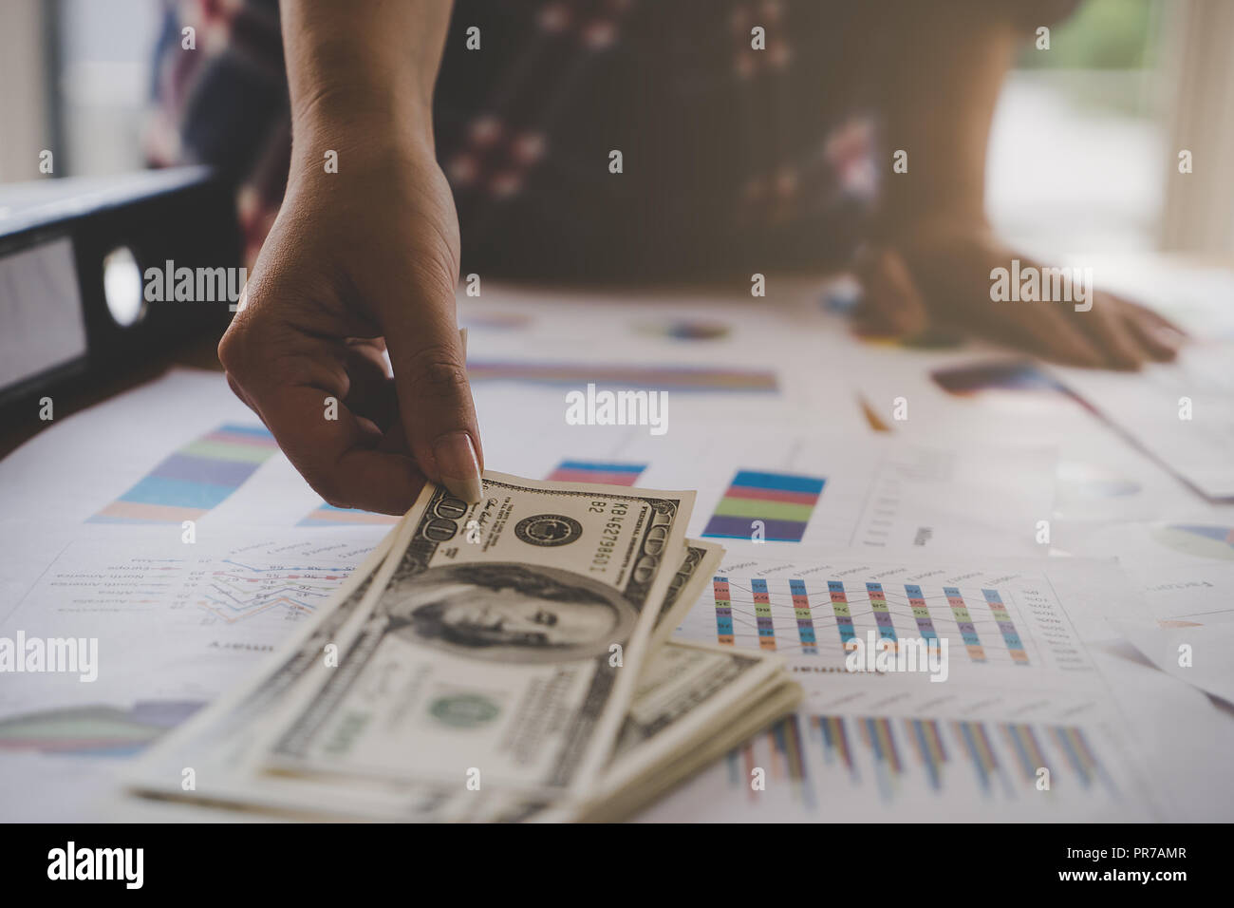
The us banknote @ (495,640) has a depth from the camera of 37.1 centimeters.
